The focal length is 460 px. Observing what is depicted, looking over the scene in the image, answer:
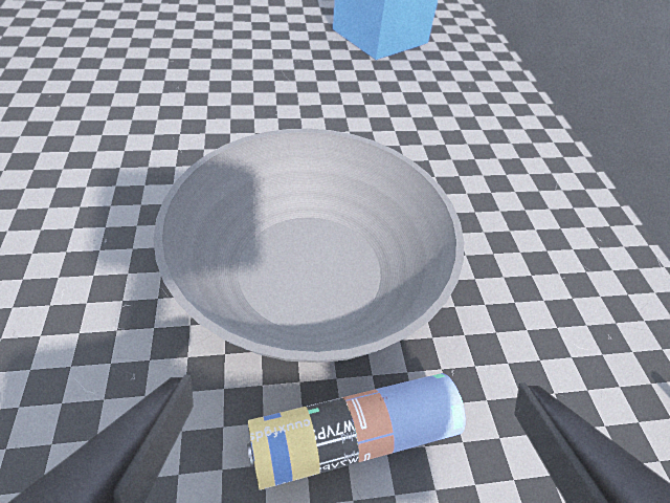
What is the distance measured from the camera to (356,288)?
0.199 m

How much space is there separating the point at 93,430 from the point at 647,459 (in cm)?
19.6

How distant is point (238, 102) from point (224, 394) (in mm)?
188

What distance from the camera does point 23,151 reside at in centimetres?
24.4

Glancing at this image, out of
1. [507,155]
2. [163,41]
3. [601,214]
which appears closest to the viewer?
[601,214]

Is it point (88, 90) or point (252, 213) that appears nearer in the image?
point (252, 213)

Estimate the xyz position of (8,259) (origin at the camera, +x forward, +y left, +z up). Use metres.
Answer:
(0.200, 0.142, -0.003)

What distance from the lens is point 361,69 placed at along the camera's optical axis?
324 millimetres

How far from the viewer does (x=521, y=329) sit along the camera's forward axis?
0.647 ft

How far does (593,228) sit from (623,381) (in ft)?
0.283

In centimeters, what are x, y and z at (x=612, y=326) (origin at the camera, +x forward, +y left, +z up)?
(20.2, -12.2, -3.3)

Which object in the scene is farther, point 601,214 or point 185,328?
point 601,214

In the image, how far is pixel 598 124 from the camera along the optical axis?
0.745 meters

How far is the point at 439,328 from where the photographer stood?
0.638 ft

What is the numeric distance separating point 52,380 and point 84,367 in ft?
0.035

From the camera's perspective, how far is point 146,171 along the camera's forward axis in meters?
0.242

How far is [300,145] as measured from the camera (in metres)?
0.218

